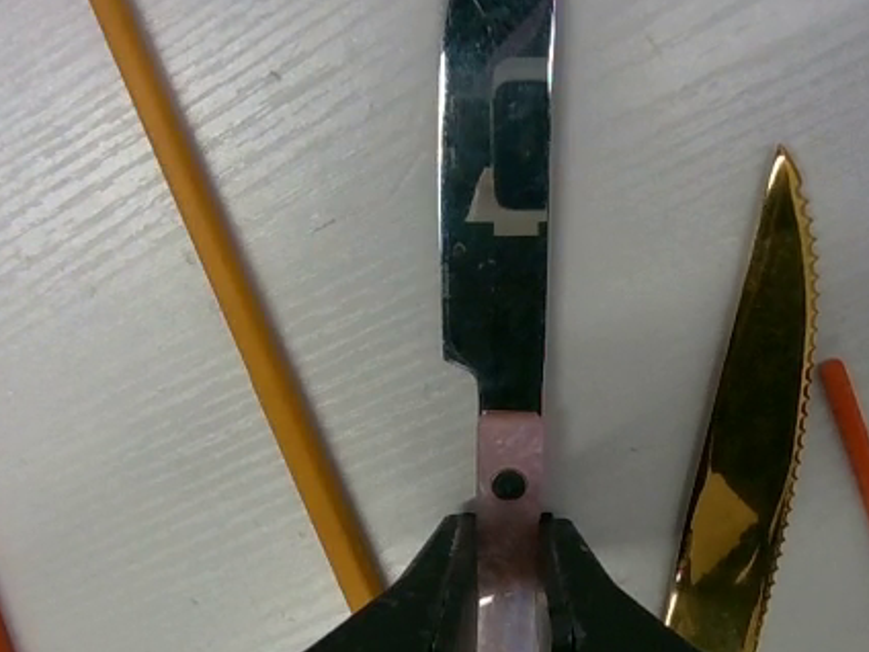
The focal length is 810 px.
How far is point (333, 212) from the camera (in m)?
0.131
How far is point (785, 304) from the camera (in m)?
0.131
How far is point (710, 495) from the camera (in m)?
0.142
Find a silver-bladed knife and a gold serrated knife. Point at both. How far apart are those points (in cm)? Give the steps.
Silver-bladed knife: pixel (499, 242), depth ≈ 13.0 cm
Gold serrated knife: pixel (749, 468), depth ≈ 14.0 cm
Offset in the image plane ≈ 5.7 cm
Depth offset = 14.0 - 13.0 = 1.0 cm
Distance = √(offset in the image plane² + depth offset²) = √(5.7² + 1.0²) = 5.8 cm
